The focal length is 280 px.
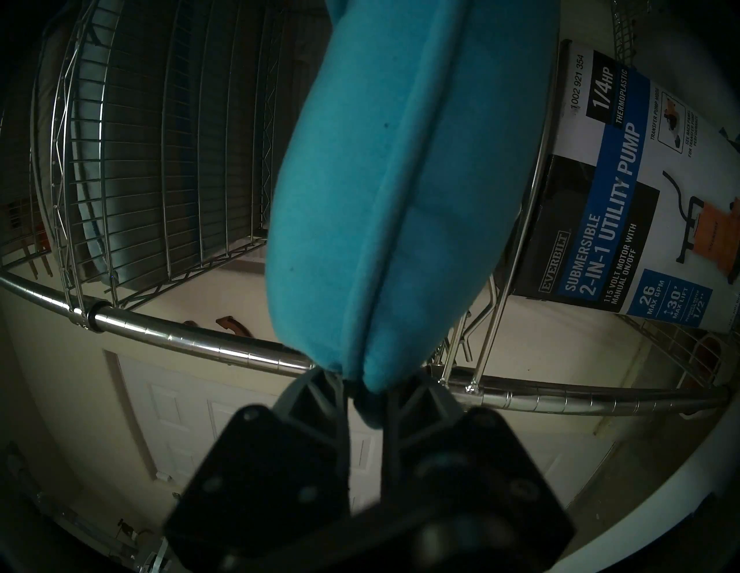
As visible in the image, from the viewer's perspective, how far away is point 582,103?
0.545 feet

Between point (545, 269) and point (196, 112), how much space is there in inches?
18.74

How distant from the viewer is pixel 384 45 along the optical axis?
64 millimetres

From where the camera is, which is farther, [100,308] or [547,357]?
[547,357]

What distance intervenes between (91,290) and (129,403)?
555 mm

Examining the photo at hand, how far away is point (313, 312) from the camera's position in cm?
8.6

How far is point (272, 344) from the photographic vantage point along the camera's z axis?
0.228 m

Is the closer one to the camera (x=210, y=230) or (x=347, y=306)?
(x=347, y=306)

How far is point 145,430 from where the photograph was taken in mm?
1103

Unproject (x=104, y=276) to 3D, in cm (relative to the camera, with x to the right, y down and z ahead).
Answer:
(-29.8, -0.9, 27.2)

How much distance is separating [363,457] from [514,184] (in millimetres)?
1126

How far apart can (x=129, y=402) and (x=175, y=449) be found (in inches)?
11.64

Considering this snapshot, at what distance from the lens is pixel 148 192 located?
1.012ft

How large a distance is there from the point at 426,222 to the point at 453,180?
0.042ft

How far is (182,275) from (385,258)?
0.440 m

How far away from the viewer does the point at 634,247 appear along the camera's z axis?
0.646 feet

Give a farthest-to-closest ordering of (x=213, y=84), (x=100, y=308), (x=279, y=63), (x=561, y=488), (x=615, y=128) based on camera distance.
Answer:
(x=561, y=488), (x=279, y=63), (x=213, y=84), (x=100, y=308), (x=615, y=128)

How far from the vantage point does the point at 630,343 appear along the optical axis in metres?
0.698

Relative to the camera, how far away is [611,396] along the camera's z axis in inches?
7.96

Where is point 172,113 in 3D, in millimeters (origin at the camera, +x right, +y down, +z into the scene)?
(-253, -222, 315)

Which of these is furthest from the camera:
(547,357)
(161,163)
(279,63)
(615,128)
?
(547,357)

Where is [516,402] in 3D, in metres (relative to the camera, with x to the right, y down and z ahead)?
(0.115, 0.092, 0.206)

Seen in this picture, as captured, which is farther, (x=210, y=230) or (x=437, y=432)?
(x=210, y=230)
